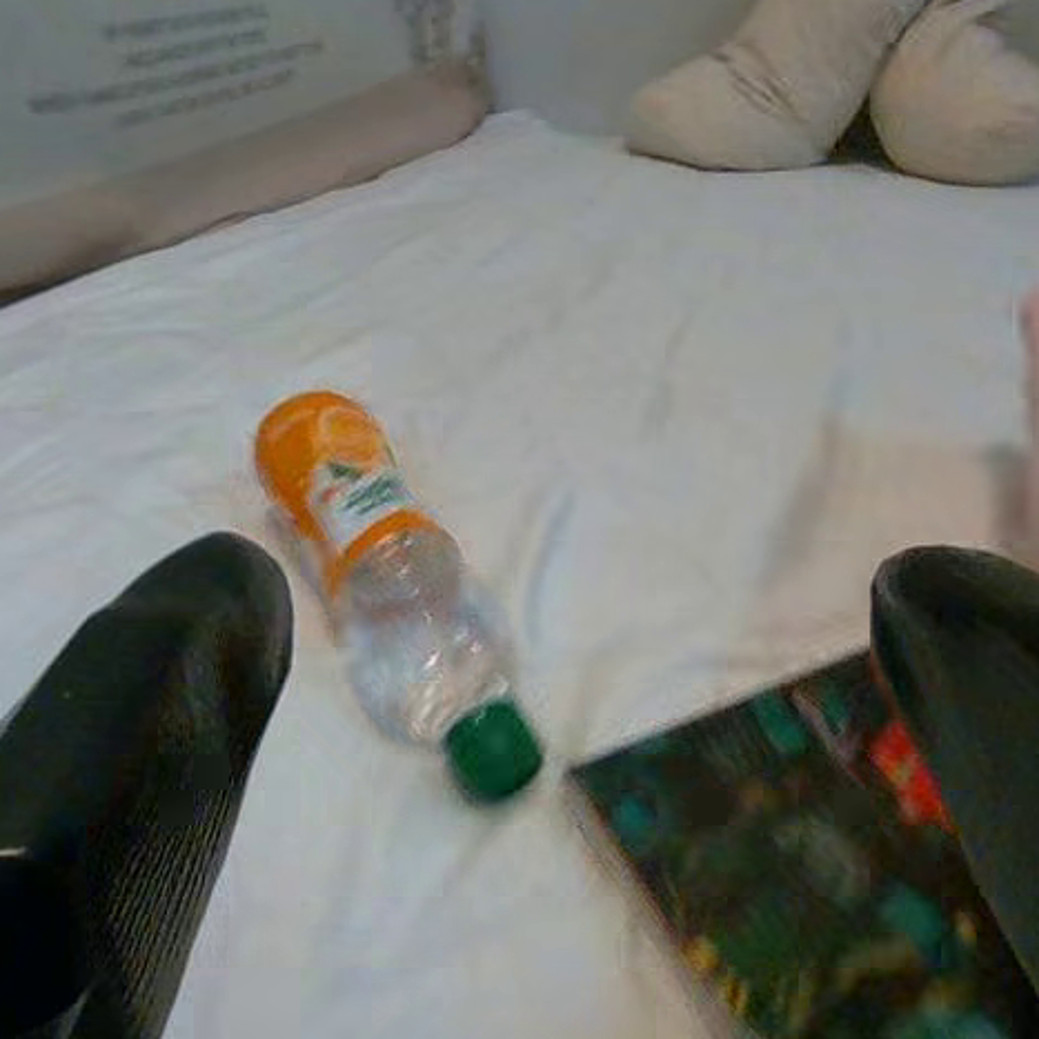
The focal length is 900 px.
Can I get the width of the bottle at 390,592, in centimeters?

5.7 centimeters

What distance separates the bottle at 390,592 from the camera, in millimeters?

341 millimeters

